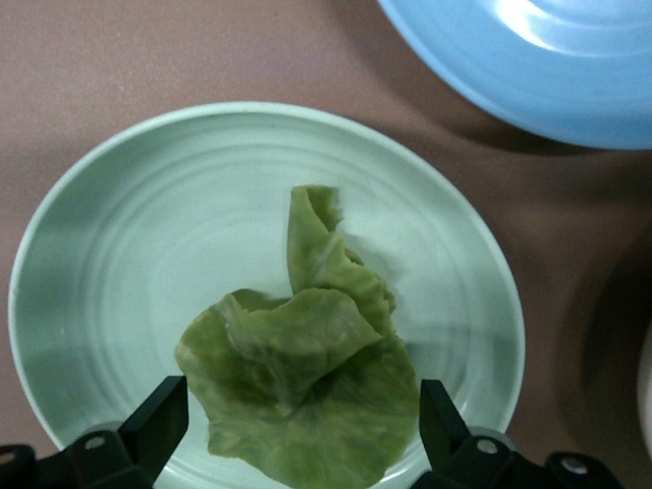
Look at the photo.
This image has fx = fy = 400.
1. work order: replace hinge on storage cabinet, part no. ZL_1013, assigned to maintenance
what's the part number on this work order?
ZL_1013
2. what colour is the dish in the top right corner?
light blue
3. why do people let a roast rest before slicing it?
resting helps the meat hold on to its juices when it's cut.
4. In terms of depth, which comes first from the camera: the spot at pixel (439,398) or the spot at pixel (195,241)?
The spot at pixel (439,398)
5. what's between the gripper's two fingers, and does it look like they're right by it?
a crumpled leafy thing, fingers right beside it
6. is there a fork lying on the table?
no, no fork in view
